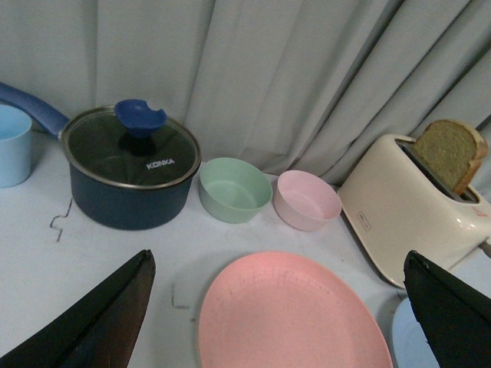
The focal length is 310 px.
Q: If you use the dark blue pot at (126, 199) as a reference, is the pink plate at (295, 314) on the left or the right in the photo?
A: right
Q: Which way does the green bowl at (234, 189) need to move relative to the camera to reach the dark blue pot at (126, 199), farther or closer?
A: closer
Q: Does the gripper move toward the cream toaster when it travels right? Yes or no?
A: Yes
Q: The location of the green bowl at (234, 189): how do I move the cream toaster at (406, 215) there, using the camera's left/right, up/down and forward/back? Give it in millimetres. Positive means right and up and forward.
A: -257, 37, 79
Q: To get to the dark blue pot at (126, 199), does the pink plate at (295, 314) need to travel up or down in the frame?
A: up
